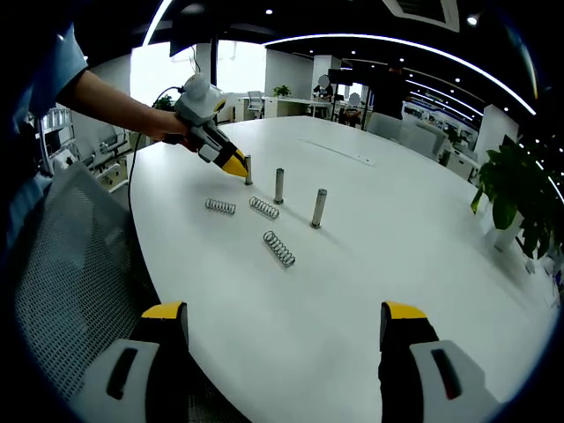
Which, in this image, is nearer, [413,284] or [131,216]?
[413,284]

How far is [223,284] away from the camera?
0.182m

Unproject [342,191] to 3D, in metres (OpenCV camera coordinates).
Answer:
(0.113, -0.053, 0.354)

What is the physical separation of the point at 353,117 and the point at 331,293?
4285mm

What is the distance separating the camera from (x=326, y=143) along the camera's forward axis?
629 mm

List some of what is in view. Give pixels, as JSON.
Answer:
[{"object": "mesh chair", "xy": [71, 265]}]

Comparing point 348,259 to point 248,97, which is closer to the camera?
point 348,259

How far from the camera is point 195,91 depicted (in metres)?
0.200

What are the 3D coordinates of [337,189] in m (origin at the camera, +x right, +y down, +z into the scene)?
(0.105, -0.057, 0.358)

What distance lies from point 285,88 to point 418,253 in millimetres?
4589

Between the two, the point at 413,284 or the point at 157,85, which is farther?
the point at 157,85

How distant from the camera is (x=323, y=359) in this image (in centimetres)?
12.6

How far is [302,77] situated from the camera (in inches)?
187.14

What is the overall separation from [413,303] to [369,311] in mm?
64

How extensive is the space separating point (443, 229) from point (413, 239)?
0.118 metres

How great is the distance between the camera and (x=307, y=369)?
0.119m

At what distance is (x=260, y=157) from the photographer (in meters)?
0.468

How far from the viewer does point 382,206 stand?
1.061 feet
